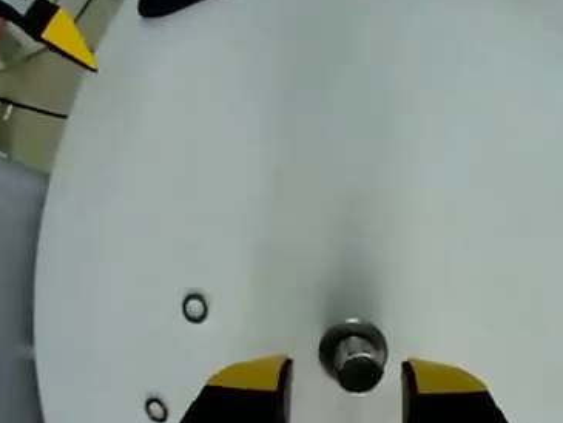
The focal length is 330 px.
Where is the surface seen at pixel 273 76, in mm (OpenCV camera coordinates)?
(-8, -99, 228)

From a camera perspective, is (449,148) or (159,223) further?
(159,223)

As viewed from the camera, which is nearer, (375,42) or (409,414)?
(409,414)

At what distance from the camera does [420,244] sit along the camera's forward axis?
179 millimetres

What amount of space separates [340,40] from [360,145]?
9.5 centimetres

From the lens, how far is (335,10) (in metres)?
0.240

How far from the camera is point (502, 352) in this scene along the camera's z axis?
0.495 feet

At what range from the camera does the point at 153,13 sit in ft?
0.878

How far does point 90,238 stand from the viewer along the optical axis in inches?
8.65

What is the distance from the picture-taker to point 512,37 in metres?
0.208

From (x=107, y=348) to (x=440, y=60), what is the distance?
0.322 m

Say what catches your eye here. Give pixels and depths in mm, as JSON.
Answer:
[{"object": "large upright bolt", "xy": [352, 354], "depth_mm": 111}]

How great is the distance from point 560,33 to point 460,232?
0.260m

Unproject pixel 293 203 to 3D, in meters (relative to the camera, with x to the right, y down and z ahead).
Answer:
(0.007, -0.005, 0.198)

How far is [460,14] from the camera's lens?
0.222 metres

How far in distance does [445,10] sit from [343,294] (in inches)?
10.06

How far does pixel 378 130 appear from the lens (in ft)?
0.664

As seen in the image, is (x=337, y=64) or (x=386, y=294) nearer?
(x=386, y=294)
